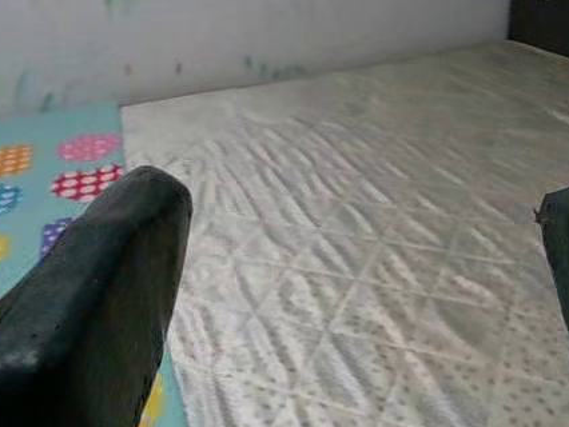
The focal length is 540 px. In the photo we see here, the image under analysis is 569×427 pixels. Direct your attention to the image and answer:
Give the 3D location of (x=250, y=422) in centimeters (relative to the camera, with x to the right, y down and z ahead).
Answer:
(-3.2, 20.4, 55.1)

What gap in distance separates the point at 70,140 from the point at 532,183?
0.907m

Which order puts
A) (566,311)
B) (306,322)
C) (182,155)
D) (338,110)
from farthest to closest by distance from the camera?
1. (338,110)
2. (182,155)
3. (306,322)
4. (566,311)

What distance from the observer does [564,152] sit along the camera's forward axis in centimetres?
97.6

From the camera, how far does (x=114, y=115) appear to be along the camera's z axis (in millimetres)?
1256

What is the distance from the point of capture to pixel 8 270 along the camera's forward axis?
79.5 centimetres

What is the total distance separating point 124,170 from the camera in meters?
1.030

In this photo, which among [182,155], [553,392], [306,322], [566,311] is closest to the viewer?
[566,311]

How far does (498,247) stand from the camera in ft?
2.448

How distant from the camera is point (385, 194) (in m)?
0.892

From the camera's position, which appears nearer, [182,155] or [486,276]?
[486,276]

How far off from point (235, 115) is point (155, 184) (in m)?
1.169

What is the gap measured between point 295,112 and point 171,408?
794 mm

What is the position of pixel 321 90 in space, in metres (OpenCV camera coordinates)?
(0.093, -0.312, 1.351)

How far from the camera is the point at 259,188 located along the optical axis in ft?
3.077

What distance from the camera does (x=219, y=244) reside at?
810 mm

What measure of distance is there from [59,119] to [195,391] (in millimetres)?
880

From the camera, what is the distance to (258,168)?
100.1 centimetres

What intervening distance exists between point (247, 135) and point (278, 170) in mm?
175

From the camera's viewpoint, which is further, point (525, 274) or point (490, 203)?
point (490, 203)

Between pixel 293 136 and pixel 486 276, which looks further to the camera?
pixel 293 136

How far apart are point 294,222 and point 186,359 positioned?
0.291 m

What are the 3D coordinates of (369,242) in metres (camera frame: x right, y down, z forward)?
(0.123, 0.041, 0.784)
